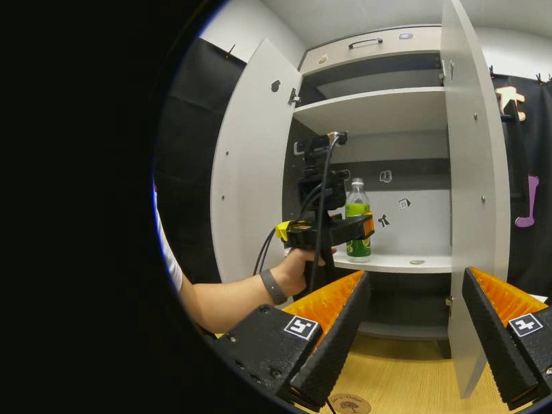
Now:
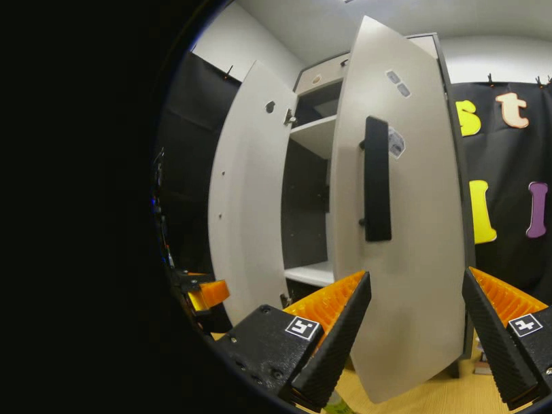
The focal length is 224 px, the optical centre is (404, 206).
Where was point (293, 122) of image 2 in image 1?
[297, 102]
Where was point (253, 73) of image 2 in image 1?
[260, 53]
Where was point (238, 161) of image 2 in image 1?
[243, 140]
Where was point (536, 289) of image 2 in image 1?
[520, 278]
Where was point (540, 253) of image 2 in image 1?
[526, 245]
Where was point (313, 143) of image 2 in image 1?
[315, 122]
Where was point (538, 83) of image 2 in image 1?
[538, 80]
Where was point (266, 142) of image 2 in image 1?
[269, 121]
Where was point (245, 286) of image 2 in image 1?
[244, 264]
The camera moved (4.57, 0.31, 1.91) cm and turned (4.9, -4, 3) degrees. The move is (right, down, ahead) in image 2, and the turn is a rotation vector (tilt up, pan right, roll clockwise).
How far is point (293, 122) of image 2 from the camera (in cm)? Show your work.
Match in image 1: (297, 102)
Lens distortion: too large to triangulate
Depth by eye ≈ 63.0 cm
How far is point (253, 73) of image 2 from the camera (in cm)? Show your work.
Match in image 1: (260, 53)
Lens distortion: too large to triangulate
Depth by eye ≈ 42.7 cm
